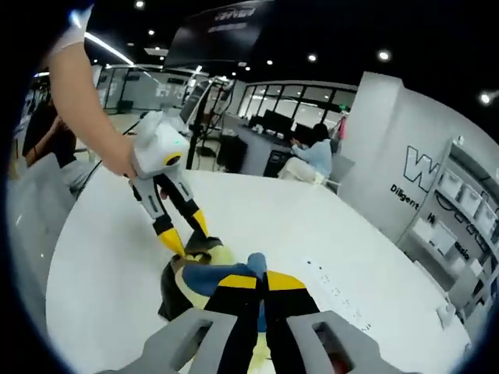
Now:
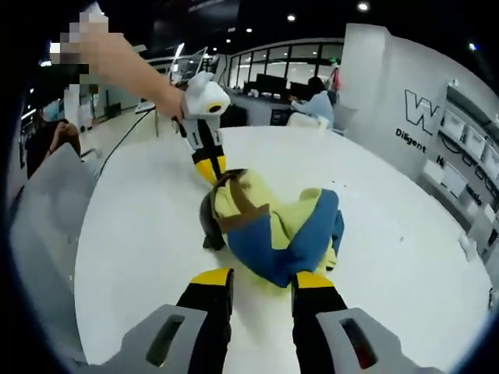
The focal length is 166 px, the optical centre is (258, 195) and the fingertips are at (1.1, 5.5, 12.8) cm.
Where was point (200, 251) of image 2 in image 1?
[154, 316]
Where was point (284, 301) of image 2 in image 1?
out of view
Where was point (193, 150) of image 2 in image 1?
[152, 219]
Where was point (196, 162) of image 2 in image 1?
[159, 233]
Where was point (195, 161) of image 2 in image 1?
[157, 232]
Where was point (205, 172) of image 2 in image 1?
[169, 243]
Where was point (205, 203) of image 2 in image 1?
[165, 274]
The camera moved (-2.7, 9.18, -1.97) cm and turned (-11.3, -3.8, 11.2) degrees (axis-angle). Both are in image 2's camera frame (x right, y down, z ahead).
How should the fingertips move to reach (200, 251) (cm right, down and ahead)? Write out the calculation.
Same point in image 1: (154, 316)
Lens distortion: too large to triangulate
Depth ≈ 20.5 cm
Right of the camera ≈ -7.8 cm
Down from the camera ≈ 7.6 cm
Offset = (right, down, depth) - fingertips = (-7.8, 7.6, 20.5) - (1.1, 5.5, 12.8) = (-8.9, 2.1, 7.7) cm
Between the fingers? no
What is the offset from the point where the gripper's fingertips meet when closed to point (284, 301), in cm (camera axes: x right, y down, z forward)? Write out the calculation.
Same point in image 1: out of view, so can't triangulate
Depth ≈ 16.4 cm
Right of the camera ≈ 3.0 cm
Down from the camera ≈ 12.4 cm
Offset = (right, down, depth) - fingertips = (3.0, 12.4, 16.4) - (1.1, 5.5, 12.8) = (1.9, 6.9, 3.6) cm
Between the fingers? no
